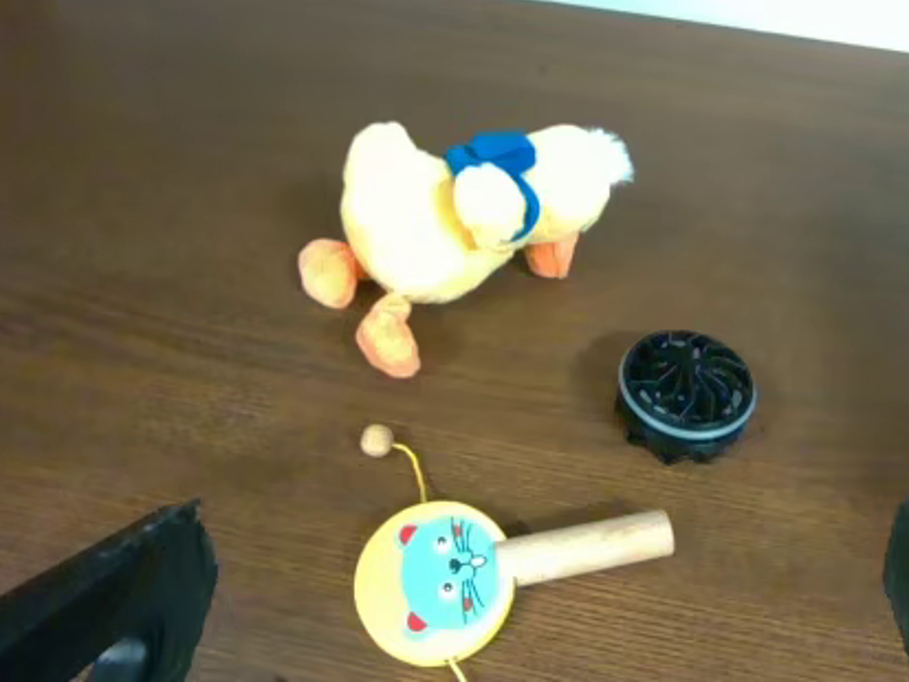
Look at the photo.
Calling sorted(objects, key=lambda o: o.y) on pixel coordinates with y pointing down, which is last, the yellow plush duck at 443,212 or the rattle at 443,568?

the rattle

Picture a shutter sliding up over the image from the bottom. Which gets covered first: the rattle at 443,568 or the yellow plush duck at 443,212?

the rattle

